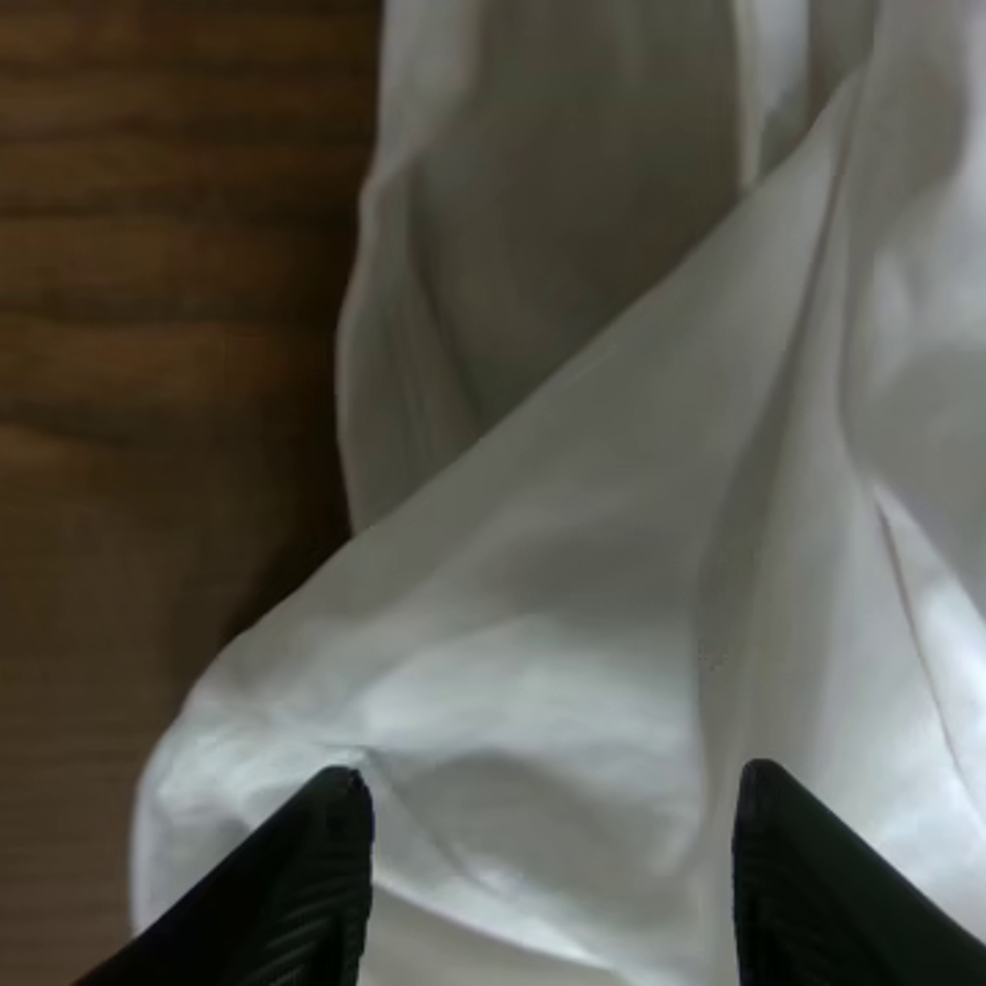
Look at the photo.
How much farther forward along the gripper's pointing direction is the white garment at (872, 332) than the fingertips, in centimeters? The white garment at (872, 332): 5.4 centimeters.
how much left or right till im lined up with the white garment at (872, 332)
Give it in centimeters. My estimate is 5.0 centimeters to the right.
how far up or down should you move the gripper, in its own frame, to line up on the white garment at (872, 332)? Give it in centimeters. Move the gripper 3.7 centimeters up.
